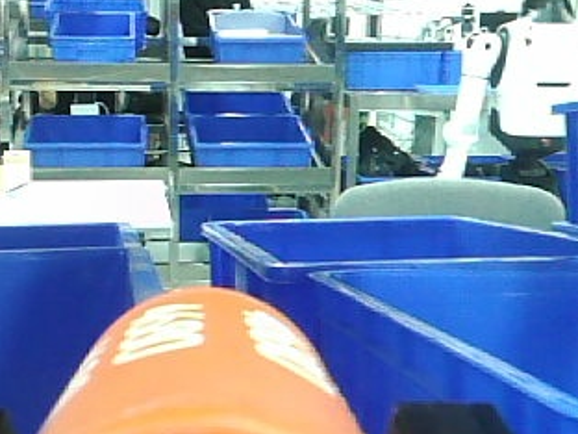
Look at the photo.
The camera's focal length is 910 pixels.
**The point at x=225, y=336 is it farther from camera than the point at x=393, y=188? (yes/no)**
no

**Between the point at x=445, y=204 and the point at x=378, y=255, which is at greater depth?**
point at x=445, y=204

**what is distance between the point at x=393, y=188 and the point at x=275, y=382
I need it in inches. Leave out the unit.**
64.4

